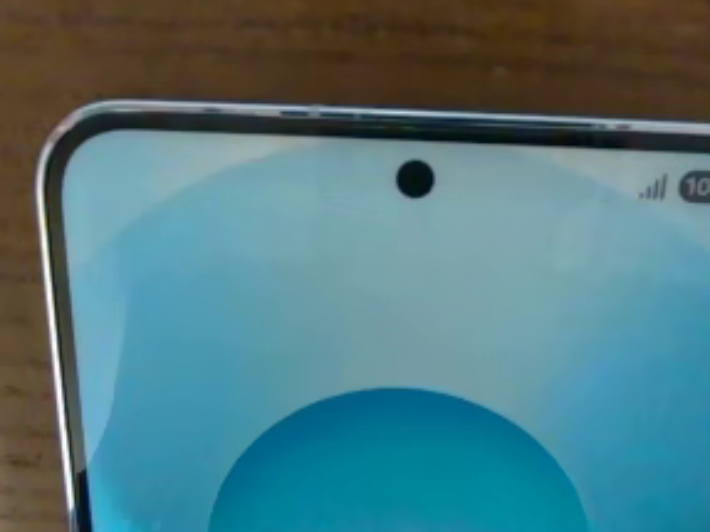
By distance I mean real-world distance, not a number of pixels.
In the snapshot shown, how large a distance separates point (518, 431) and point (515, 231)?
0.068ft

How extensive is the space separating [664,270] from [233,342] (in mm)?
42

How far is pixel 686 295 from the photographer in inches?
2.97

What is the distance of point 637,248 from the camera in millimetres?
75

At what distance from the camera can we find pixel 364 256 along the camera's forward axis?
7.7cm

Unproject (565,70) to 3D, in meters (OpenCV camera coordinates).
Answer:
(0.020, -0.019, 0.078)

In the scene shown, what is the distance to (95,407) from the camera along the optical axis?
83mm

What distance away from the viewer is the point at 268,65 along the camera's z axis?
0.08 m

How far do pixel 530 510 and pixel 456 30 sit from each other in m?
0.05

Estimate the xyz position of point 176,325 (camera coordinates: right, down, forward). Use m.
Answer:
(-0.018, 0.006, 0.080)

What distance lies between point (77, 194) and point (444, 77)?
0.04 m

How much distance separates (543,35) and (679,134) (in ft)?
0.05

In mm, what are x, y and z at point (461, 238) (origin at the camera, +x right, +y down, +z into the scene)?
(10, -2, 76)

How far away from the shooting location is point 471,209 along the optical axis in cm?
7.5

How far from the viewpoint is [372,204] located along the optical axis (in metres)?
0.08

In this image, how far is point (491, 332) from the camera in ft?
0.26

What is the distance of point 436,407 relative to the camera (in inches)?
3.16

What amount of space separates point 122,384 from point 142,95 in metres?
0.03
